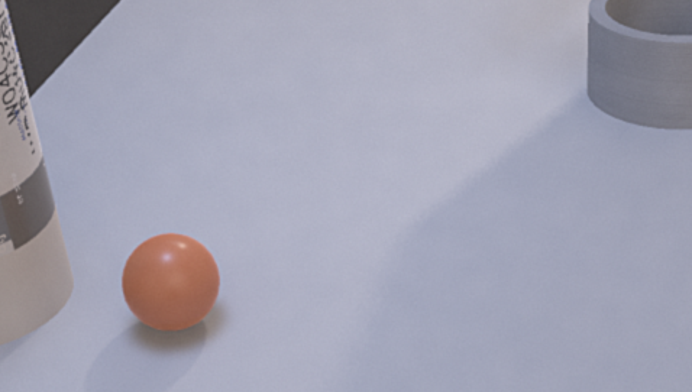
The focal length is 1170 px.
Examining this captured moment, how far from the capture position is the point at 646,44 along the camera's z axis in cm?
57.6

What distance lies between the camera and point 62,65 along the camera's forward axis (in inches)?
28.81

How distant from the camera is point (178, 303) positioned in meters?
0.46

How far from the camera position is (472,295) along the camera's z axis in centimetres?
48.6

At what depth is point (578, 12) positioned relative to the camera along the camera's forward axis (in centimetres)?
73.5

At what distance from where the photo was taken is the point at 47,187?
1.602ft

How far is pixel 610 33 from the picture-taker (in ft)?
1.94
